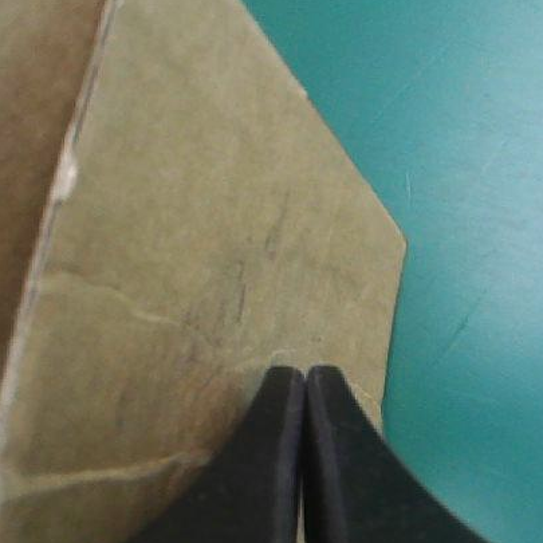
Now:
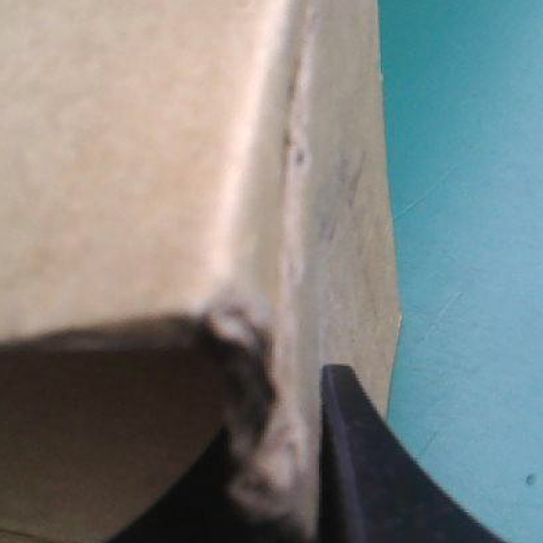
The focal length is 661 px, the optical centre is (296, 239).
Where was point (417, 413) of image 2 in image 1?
[462, 276]
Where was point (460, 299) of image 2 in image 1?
[502, 150]
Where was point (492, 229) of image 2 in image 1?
[536, 63]
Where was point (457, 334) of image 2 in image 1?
[501, 189]
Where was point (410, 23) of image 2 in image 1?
out of view
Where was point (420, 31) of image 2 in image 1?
out of view
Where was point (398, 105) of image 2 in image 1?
out of view
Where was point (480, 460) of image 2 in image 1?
[529, 316]
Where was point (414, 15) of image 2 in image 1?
out of view
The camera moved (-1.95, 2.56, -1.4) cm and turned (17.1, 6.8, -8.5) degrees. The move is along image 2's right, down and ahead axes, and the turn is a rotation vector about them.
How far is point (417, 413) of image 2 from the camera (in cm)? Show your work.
Same point in image 1: (462, 276)
Lens distortion: small
With the camera's turn undone = (462, 276) rotated by (-17.1, -6.8, 8.5) degrees = (366, 500)
Shift in y = 500 − 413 = 87 px
Pixels from centre = 500 − 239 = 261 px
Depth = (focal length × move down − pixels from centre × move ahead) / shift = (661 × 2.56 − 261 × (-1.4)) / 87 = (1692.16 − (-365.4)) / 87 = 2057.56 / 87 = 23.7 cm
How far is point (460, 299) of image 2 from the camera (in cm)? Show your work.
Same point in image 1: (502, 150)
Lens distortion: small
With the camera's turn undone = (502, 150) rotated by (-17.1, -6.8, 8.5) degrees = (416, 373)
Shift in y = 373 − 299 = 74 px
Pixels from centre = 373 − 239 = 134 px
Depth = (focal length × move down − pixels from centre × move ahead) / shift = (661 × 2.56 − 134 × (-1.4)) / 74 = (1692.16 − (-187.6)) / 74 = 1879.76 / 74 = 25.4 cm
